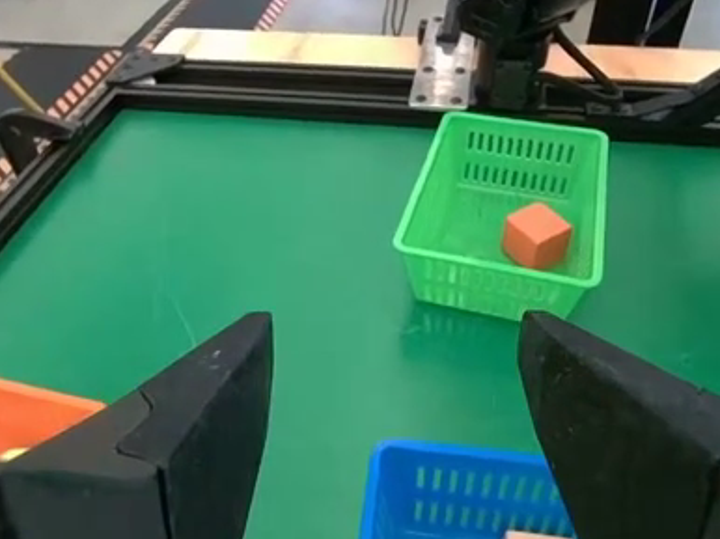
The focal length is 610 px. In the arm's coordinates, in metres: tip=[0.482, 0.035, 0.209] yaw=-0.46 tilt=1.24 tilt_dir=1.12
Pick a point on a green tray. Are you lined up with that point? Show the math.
Green tray: pixel (457, 209)
Where the gripper would land if it went straight down: below the image
Offset right in the image ≈ 0.065 m
Offset up in the image ≈ 0.285 m
Image right, in the arm's axes = (cos(yaw), sin(yaw)) = (cos(-0.46), sin(-0.46)) = (0.896, -0.444)
Image up, in the arm's axes = (-sin(yaw), cos(yaw)) = (0.444, 0.896)
Move = offset right * image right + offset up * image up = 0.065 * (0.896, -0.444) + 0.285 * (0.444, 0.896) = (0.185, 0.226) m
New position = tip + move = (0.482, 0.035) + (0.185, 0.226) = (0.667, 0.261) m
Length of the move = sqrt(0.185^2 + 0.226^2) = 0.292 m
Lined up (within 0.02 m)? 0.292 >= 0.02, so no
